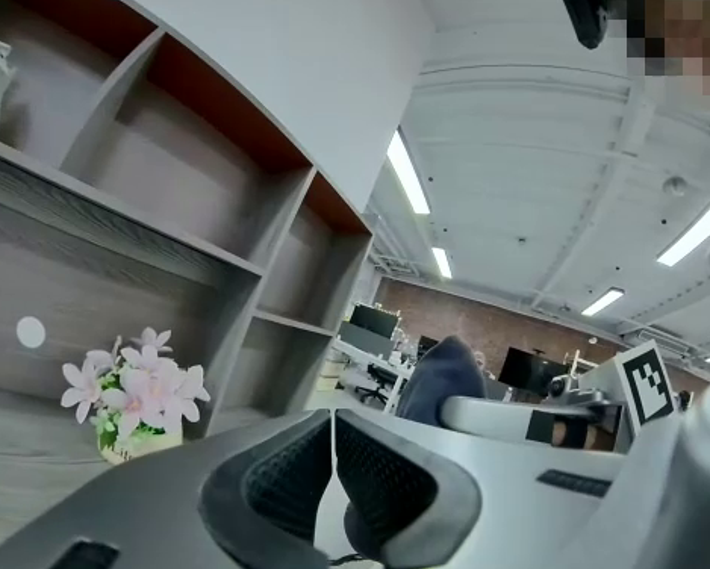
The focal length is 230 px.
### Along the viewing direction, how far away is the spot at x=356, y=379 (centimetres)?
372.5 cm

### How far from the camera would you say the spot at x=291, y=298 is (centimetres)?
57.5 cm

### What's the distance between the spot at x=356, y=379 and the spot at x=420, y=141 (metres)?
3.514 m

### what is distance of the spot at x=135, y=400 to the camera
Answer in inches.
6.1 in

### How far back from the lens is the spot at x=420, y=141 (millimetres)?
2026 mm

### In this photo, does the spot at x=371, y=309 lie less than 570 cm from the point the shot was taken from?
yes

